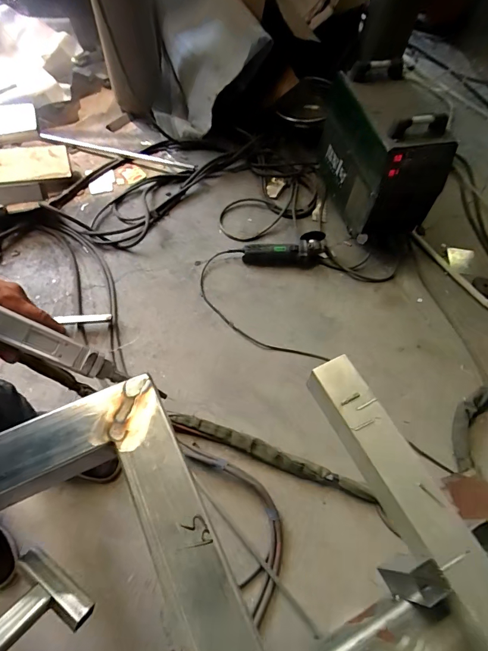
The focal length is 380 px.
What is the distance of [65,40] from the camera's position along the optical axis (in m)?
1.78

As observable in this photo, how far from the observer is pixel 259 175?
62.16 inches

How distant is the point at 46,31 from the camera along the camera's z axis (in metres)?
1.78

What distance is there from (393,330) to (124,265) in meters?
0.93

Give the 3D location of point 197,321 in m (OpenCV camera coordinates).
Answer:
(-0.150, -0.013, 1.249)

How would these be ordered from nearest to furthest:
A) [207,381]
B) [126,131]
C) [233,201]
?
[207,381] → [233,201] → [126,131]

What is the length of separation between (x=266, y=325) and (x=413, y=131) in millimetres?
722

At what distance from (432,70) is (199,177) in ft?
5.29

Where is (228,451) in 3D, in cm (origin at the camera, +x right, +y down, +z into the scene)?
(-4.0, 33.6, 102.6)

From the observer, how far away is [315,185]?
1.60m

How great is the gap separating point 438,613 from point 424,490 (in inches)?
3.93

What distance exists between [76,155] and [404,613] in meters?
1.79

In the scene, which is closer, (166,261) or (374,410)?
(374,410)

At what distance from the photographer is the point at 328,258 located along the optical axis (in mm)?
1379

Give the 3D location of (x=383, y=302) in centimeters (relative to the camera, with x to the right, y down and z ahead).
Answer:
(46.9, -7.7, 129.2)

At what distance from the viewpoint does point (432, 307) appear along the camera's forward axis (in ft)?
4.26

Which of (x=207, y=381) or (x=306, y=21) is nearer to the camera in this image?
(x=207, y=381)

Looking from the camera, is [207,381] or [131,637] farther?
[207,381]

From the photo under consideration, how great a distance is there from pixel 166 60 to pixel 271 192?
2.679ft

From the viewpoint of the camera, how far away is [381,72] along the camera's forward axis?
1.32 metres

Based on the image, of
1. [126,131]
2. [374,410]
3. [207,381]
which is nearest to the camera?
[374,410]

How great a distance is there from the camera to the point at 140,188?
4.953 feet

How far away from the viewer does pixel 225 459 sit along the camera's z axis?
3.324 feet
